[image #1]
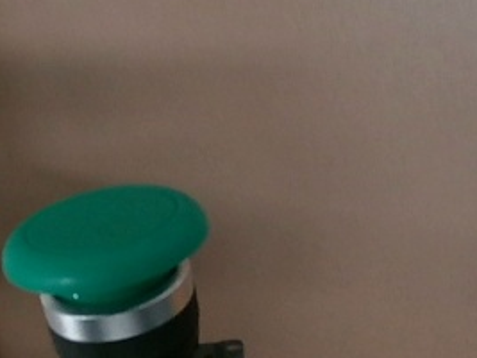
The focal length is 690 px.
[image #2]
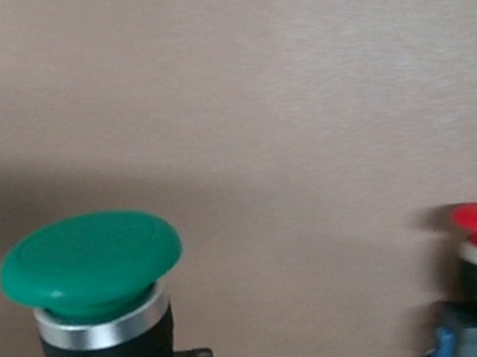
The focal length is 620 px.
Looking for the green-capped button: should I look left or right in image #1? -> Left.
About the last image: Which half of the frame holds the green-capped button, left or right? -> Left.
